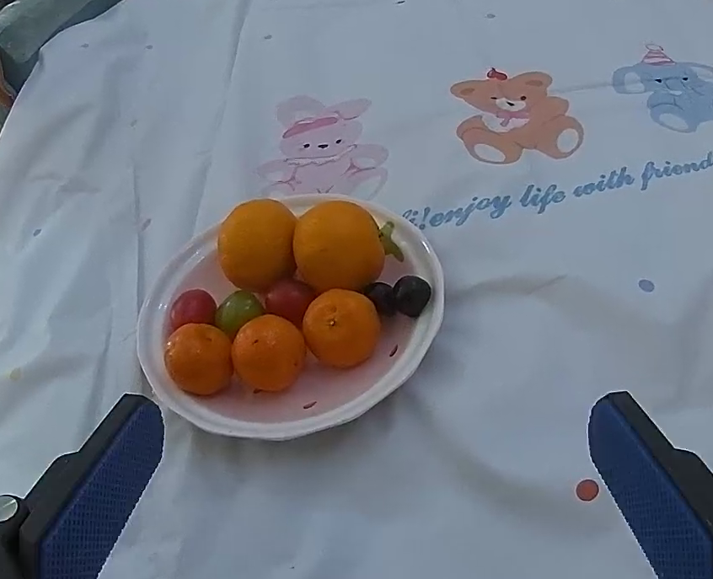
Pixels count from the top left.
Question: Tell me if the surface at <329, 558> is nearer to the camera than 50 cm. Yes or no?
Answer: yes

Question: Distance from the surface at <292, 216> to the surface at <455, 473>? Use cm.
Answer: Best guess: 19.6 cm.

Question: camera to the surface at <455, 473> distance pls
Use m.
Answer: Maybe 0.243 m.

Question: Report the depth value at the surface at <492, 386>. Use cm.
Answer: That's 26.8 cm.

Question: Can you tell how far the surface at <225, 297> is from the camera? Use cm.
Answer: Roughly 35.7 cm from the viewpoint.

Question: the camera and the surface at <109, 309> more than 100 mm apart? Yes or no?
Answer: yes

